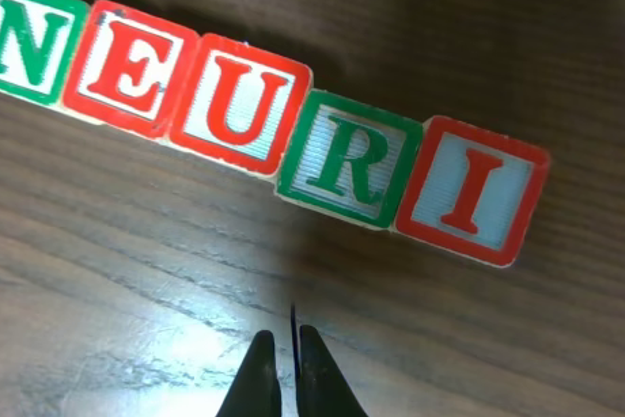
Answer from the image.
- the block at (478, 175), width
Answer in a sentence.
- I'd say 2.9 cm.
- Tell me the distance from the camera to the block at (478, 175). Tell me briefly.
- Looks like 10.4 cm.
- What distance is there between the block at (478, 175) and the green-framed cube at (29, 21)? Tell me briefly.
- About 12.0 cm apart.
